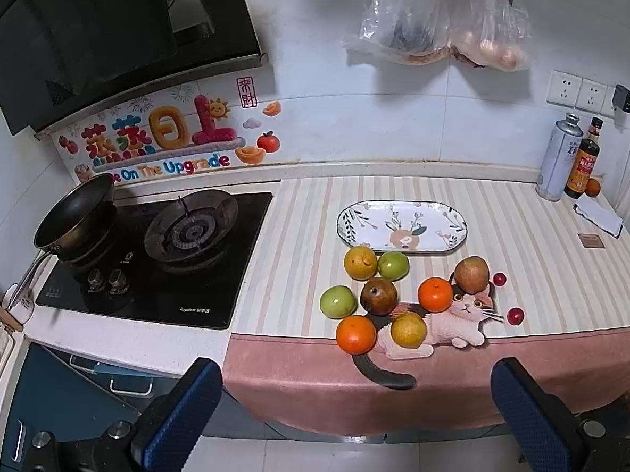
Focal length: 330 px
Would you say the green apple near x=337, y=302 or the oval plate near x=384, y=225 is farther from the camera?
The oval plate
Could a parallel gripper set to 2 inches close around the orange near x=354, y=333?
Nope
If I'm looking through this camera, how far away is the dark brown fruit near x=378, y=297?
Approximately 21.2 inches
